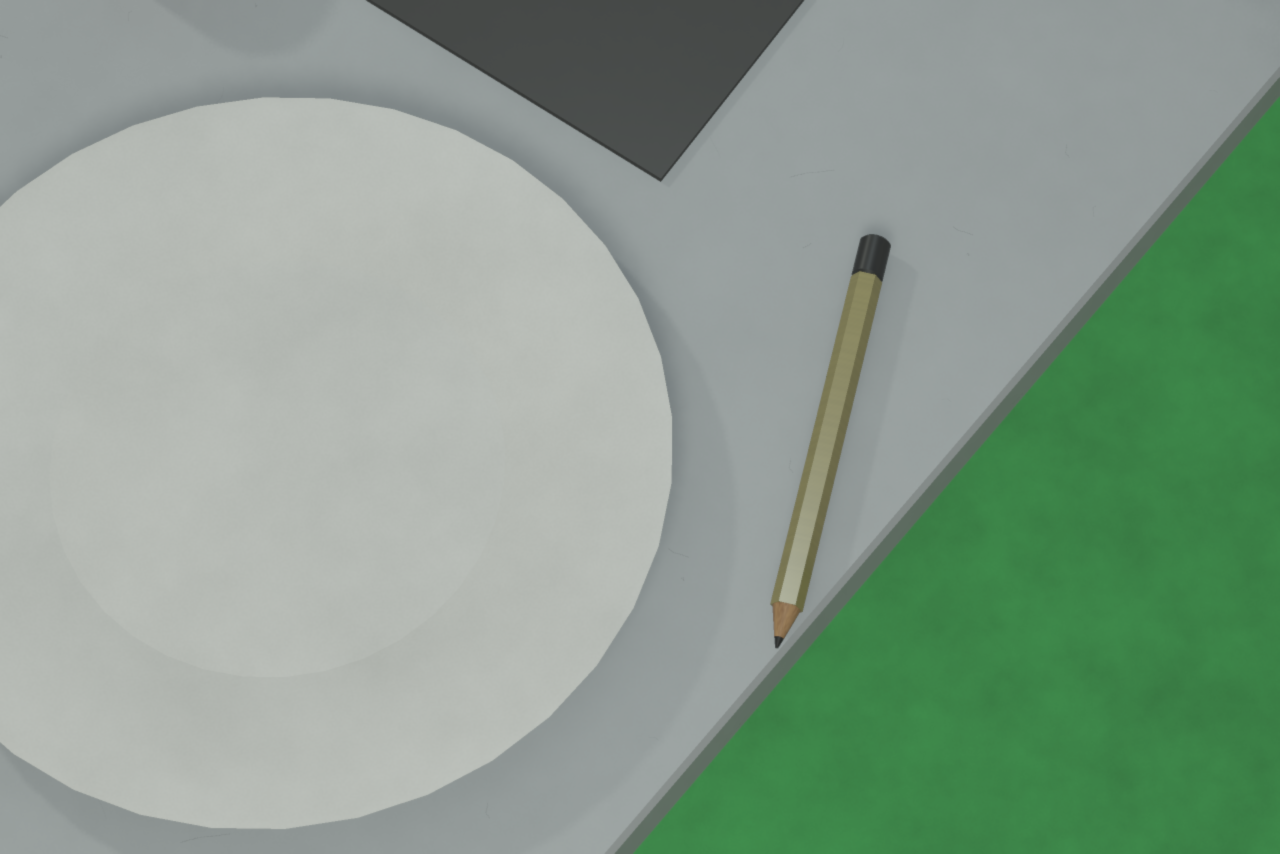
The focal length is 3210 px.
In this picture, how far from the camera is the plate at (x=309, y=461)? 103.9 cm
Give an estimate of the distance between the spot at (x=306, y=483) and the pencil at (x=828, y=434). 16.9 cm
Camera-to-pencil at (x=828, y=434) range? 103.7 cm
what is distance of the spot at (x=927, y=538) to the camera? 201.7 cm
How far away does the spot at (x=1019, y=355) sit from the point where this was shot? 106.0 cm
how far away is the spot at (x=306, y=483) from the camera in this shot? 103.6 cm
